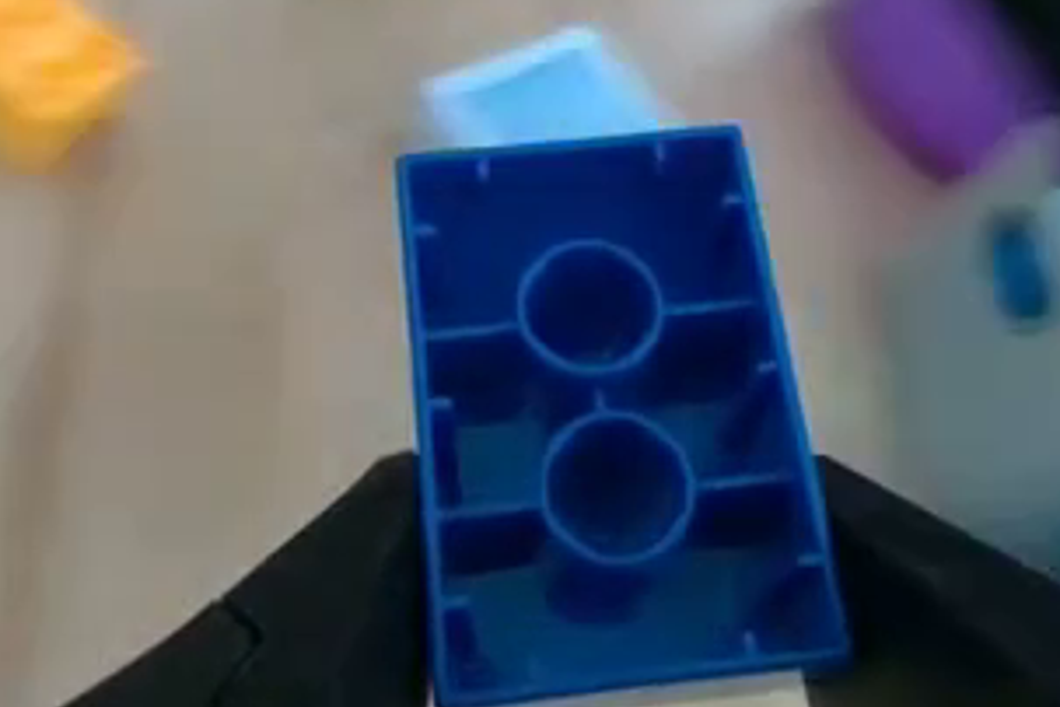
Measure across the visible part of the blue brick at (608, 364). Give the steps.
True span: about 4.8 cm
Opposite edges: (584, 140), (645, 693)
Apparent span = sqrt((645 - 584)^2 + (693 - 140)^2) = 556 px
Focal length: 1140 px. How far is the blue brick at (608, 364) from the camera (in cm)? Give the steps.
Distance = focal length * true span / apparent span = 1140 * 4.8 / 556 = 9.8 cm
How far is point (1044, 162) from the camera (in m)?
0.390
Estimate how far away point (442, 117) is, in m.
0.317
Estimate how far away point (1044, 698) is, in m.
0.062
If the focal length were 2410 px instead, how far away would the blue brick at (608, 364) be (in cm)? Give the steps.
Distance = focal length * true span / apparent span = 2410 * 4.8 / 556 = 20.8 cm
